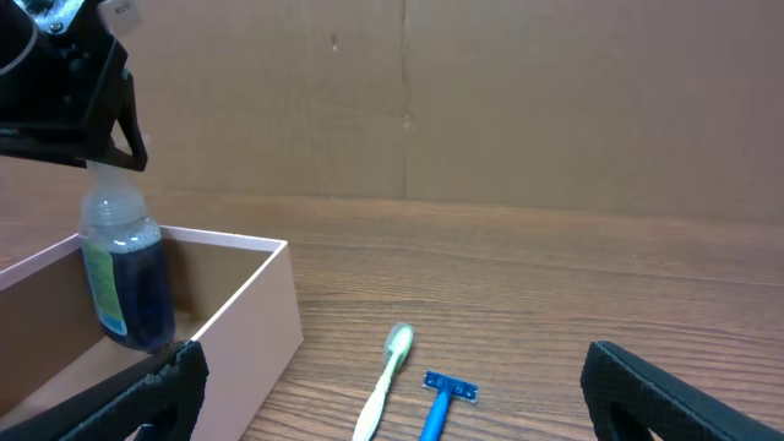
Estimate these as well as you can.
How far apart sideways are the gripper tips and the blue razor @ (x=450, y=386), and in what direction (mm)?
Right 45 millimetres
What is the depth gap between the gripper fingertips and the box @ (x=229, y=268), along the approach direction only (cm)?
22 centimetres
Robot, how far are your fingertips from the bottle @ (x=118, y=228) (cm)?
29 centimetres
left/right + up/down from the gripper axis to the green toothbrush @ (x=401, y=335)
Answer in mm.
Right 9 millimetres, then down 158 millimetres
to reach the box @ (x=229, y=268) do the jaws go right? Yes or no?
No
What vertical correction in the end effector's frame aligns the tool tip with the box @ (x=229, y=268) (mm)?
Down 112 millimetres
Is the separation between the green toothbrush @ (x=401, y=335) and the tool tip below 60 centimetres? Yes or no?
Yes
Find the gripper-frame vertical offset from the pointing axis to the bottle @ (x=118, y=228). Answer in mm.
Down 58 millimetres
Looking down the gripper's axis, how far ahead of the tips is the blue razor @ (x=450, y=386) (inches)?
6 inches
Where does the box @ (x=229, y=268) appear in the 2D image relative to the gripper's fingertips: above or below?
Above
